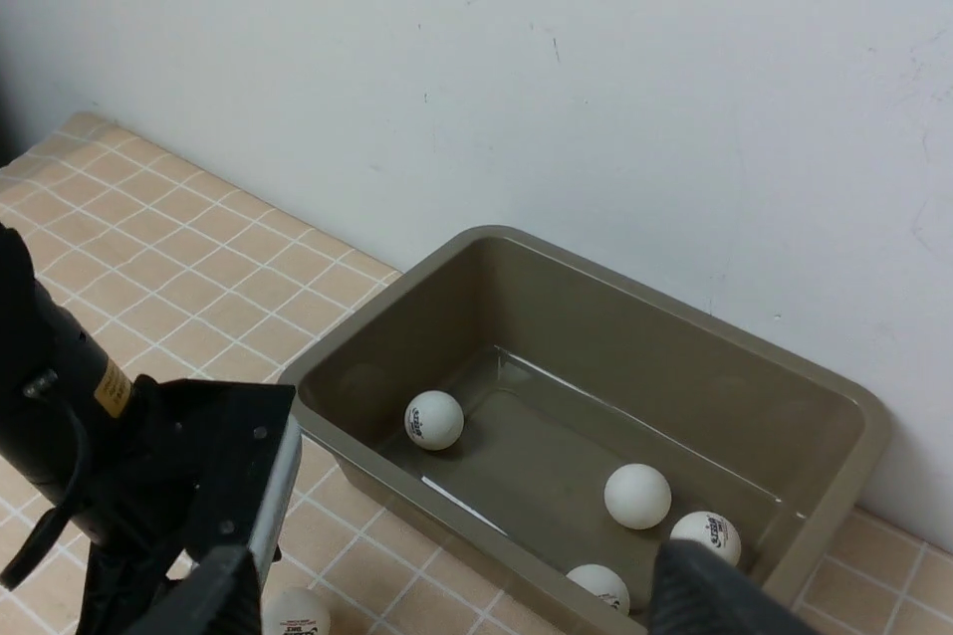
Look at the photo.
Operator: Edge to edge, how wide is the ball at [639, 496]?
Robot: ~39 millimeters
